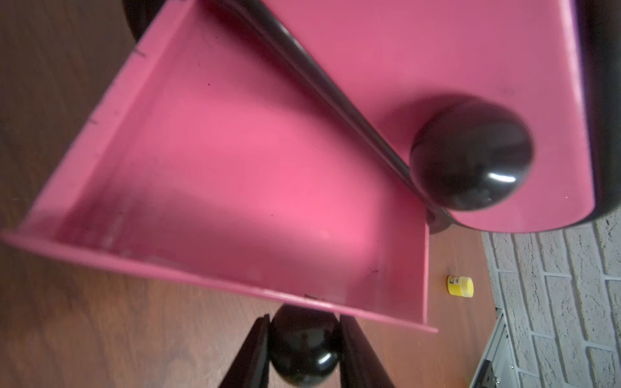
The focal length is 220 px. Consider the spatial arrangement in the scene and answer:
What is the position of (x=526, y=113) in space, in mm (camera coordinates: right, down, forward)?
(64, -23, 63)

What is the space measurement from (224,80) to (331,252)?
84mm

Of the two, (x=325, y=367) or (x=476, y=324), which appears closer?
(x=325, y=367)

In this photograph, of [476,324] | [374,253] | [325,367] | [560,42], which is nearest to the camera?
[560,42]

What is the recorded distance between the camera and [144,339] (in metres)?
0.128

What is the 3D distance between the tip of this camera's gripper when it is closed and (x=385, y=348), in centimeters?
23.4

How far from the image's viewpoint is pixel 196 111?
7.3 cm

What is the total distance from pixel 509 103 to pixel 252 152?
0.084 metres

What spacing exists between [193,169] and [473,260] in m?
0.635

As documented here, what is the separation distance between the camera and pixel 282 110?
9.0 centimetres

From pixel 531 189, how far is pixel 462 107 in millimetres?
52

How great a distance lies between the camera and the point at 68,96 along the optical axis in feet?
0.398

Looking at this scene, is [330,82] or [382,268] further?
[382,268]

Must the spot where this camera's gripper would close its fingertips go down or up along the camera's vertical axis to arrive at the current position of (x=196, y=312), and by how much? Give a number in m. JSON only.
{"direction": "down", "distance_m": 0.022}

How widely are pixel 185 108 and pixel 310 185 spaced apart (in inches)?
2.24

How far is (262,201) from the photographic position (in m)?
0.091

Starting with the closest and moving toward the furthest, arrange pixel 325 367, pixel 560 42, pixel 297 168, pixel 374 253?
pixel 560 42 → pixel 325 367 → pixel 297 168 → pixel 374 253

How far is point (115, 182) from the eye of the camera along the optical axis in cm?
6.0

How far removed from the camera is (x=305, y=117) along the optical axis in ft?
0.314

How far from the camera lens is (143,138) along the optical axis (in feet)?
0.212

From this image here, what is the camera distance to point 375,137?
3.25 inches

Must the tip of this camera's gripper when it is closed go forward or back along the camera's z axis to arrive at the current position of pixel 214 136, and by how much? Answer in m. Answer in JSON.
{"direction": "back", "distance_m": 0.017}

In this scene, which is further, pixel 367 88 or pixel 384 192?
pixel 384 192

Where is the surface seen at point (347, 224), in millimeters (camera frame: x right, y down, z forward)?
(22, 14, 117)

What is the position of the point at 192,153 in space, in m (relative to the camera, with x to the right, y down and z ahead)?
(-0.039, -0.014, 0.075)

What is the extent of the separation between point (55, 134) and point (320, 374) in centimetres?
17.0

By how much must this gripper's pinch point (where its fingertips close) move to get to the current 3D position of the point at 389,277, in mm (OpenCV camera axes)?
(51, -5, 37)
